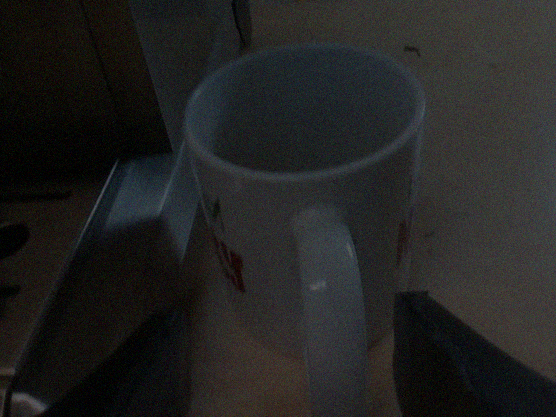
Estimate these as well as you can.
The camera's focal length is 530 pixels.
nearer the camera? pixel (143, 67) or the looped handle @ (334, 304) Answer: looped handle @ (334, 304)
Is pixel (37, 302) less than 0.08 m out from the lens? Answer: no
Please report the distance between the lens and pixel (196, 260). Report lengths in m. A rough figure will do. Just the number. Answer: 0.26
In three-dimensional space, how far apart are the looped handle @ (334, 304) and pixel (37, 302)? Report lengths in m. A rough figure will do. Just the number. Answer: 0.10
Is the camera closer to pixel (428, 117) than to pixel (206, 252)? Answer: no
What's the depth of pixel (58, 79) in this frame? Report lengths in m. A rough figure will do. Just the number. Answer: 0.22
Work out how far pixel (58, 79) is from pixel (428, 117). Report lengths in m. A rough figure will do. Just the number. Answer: 0.21
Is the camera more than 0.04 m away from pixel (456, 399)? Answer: yes
